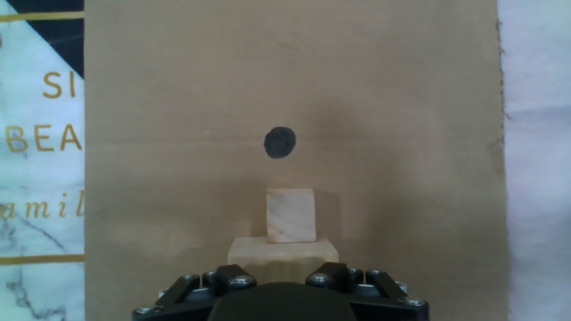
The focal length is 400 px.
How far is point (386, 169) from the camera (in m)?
0.279
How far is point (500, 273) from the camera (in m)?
0.279
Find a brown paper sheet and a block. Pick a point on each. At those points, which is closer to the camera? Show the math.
Brown paper sheet: pixel (369, 72), depth: about 28.0 cm
Block: pixel (290, 214), depth: about 20.1 cm
Compare the depths: 20.1 < 28.0
Closer: block
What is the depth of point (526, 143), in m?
0.283
